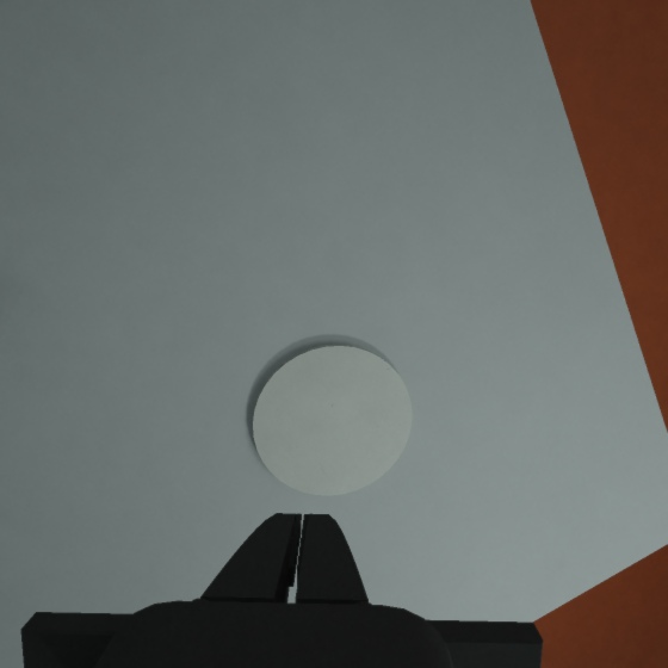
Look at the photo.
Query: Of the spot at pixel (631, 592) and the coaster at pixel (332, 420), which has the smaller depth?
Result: The coaster at pixel (332, 420).
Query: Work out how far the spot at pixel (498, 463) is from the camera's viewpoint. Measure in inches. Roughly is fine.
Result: About 12in.
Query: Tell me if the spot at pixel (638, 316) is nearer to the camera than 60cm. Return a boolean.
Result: False
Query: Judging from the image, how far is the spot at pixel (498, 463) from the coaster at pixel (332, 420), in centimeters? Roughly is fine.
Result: About 12cm.
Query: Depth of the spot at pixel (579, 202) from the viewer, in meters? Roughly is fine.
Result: About 0.27m.
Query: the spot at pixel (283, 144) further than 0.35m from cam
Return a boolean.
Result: False
